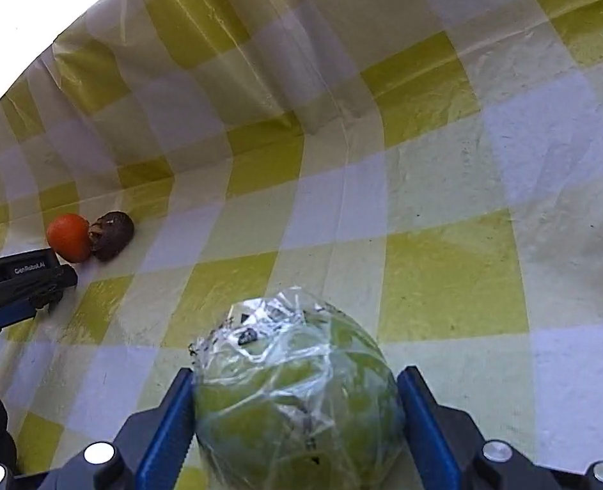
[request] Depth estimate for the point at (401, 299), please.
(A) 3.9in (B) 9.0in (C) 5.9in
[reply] C
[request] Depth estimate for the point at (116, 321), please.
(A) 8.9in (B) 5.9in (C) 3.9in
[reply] A
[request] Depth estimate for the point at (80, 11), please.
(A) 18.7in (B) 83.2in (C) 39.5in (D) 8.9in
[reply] D
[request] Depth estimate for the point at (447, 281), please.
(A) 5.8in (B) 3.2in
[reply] A
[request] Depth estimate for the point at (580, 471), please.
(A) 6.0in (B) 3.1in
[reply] B
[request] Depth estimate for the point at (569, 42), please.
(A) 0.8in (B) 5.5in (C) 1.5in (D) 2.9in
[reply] B
